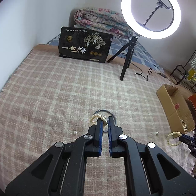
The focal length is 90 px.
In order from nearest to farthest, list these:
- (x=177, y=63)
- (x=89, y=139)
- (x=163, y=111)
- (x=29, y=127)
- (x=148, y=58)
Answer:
1. (x=89, y=139)
2. (x=29, y=127)
3. (x=163, y=111)
4. (x=148, y=58)
5. (x=177, y=63)

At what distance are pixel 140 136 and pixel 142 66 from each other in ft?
1.546

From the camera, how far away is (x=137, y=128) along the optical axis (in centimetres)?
26.5

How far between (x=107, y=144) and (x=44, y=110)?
7.54 inches

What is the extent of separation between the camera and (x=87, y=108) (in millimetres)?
268

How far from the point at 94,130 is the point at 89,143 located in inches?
0.85

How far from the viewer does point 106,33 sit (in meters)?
0.333

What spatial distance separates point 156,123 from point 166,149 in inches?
4.47

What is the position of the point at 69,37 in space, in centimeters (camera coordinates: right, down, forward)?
(-13.2, -26.4, 33.0)

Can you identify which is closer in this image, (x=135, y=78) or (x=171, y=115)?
(x=171, y=115)

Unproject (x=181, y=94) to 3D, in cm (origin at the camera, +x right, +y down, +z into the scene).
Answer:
(47.3, -1.6, 37.3)

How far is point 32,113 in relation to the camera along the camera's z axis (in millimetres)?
208

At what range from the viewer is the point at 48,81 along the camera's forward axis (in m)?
0.286

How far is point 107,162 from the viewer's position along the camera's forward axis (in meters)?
0.188

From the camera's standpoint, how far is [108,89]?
0.336 metres

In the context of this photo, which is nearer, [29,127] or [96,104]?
[29,127]

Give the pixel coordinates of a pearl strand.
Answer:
(95,118)

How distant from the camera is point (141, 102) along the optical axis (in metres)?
0.340
